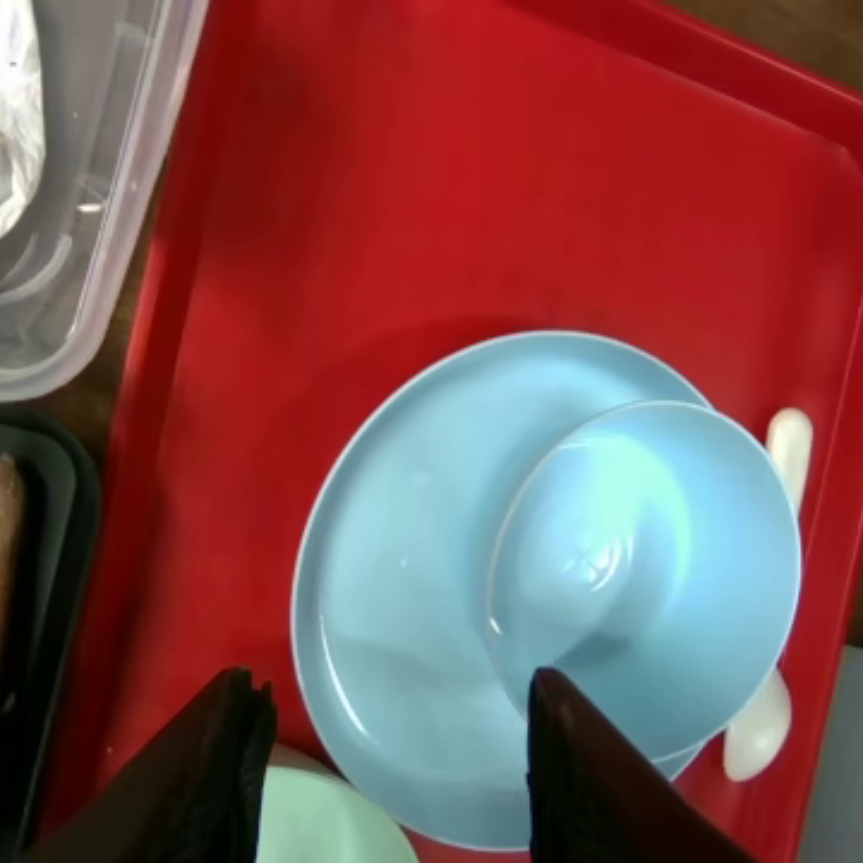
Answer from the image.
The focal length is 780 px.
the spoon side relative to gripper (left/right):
right
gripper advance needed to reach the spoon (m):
0.164
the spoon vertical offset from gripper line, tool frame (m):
down 0.176
